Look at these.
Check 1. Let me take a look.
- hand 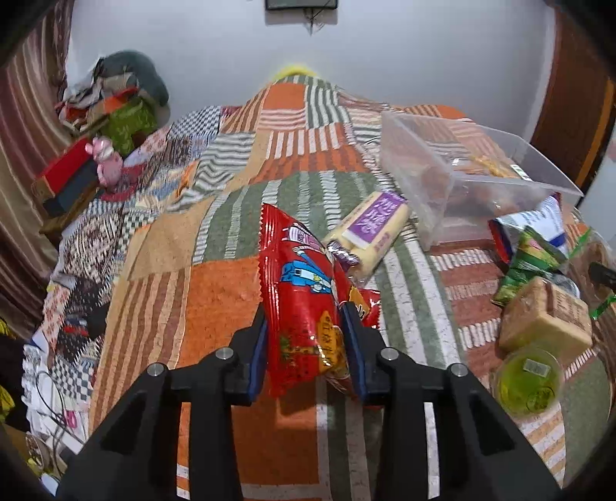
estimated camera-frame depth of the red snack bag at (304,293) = 0.10 m
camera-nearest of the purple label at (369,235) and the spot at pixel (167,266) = the purple label at (369,235)
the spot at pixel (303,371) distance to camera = 0.09 m
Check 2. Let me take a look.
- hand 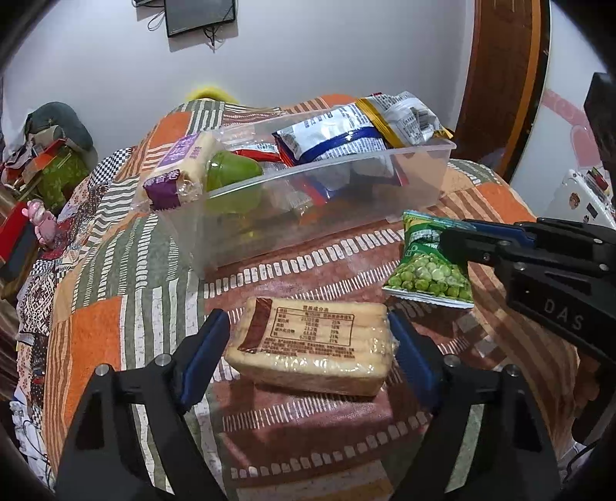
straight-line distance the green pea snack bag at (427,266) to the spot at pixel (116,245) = 0.33 m
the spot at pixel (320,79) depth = 1.26 m
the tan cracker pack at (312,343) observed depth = 0.10 m
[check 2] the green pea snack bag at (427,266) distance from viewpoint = 0.13 m
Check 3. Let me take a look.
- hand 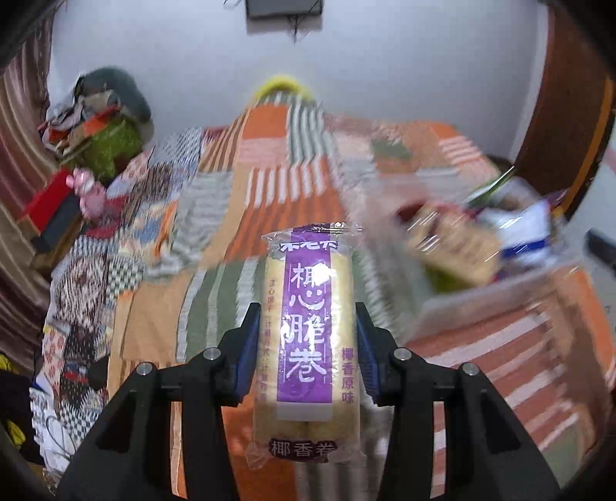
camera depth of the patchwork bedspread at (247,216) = 0.39 m
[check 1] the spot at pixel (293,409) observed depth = 0.13 m
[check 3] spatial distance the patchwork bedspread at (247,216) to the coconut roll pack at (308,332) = 0.33 m
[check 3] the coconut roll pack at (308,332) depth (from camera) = 0.09 m
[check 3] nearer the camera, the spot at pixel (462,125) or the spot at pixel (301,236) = the spot at pixel (301,236)
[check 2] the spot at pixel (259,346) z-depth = 0.10 m
